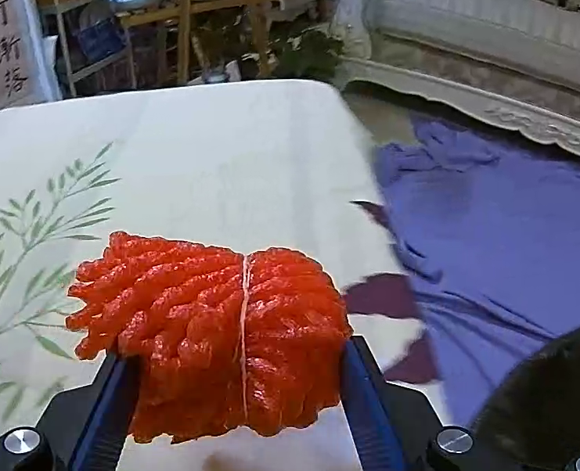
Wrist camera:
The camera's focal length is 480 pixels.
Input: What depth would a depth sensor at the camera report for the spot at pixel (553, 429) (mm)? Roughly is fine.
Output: 291 mm.
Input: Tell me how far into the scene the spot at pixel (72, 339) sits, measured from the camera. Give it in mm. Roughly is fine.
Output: 202 mm.
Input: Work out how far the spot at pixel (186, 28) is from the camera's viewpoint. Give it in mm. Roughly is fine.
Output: 1265 mm.
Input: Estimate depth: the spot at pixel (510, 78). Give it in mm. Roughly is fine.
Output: 1415 mm.
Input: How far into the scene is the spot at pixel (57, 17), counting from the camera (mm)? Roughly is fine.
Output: 1233 mm.
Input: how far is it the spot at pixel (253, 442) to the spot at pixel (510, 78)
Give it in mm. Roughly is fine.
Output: 1567 mm.
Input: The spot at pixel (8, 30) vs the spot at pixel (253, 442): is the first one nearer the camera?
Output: No.
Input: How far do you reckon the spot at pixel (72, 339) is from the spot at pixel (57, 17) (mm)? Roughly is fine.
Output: 1386 mm.
